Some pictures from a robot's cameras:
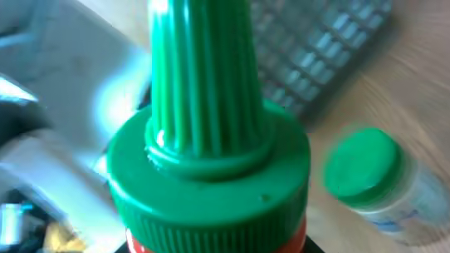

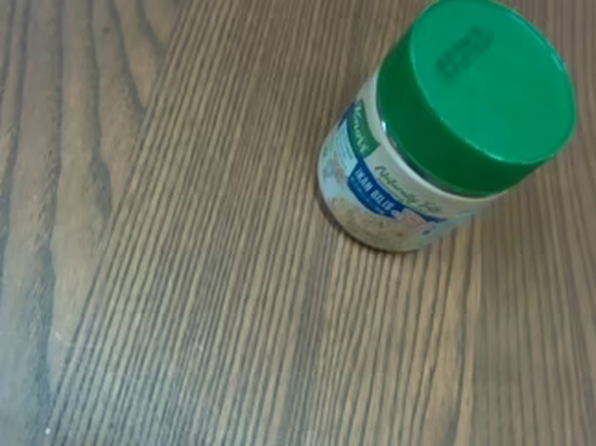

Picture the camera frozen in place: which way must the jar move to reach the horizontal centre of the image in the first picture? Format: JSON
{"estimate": "left"}
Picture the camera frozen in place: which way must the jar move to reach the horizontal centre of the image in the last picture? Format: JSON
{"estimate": "left"}
